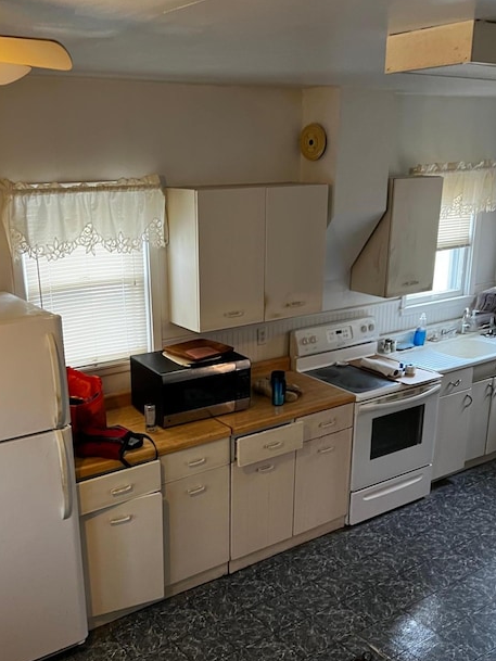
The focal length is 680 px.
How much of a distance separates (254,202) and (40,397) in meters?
1.61

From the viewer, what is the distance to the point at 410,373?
168 inches

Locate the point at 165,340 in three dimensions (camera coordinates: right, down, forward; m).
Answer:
(-0.47, 0.06, 3.85)

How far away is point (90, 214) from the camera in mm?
3371

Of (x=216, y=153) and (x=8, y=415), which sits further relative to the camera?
(x=216, y=153)

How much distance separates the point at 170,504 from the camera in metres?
3.29

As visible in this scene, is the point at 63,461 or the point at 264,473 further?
the point at 264,473

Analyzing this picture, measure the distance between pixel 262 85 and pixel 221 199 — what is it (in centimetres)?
77

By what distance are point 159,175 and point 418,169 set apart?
6.39ft

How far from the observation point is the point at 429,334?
5090 millimetres

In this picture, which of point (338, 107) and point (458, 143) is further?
point (458, 143)

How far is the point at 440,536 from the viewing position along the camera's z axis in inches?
158

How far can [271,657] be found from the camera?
302 centimetres

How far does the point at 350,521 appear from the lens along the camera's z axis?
407 centimetres

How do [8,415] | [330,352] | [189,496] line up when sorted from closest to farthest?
[8,415]
[189,496]
[330,352]

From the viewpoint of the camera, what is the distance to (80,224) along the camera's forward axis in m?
3.35

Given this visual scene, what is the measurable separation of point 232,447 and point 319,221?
4.60 ft

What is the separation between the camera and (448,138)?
15.9 feet

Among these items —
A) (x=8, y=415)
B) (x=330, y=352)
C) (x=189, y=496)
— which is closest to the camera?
(x=8, y=415)

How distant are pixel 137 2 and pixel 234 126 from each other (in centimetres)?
217

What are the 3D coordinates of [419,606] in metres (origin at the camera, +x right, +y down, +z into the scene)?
(0.87, 1.39, 3.39)

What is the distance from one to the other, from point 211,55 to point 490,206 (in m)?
3.19

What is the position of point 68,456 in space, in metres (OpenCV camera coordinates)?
(-0.75, 0.53, 2.78)
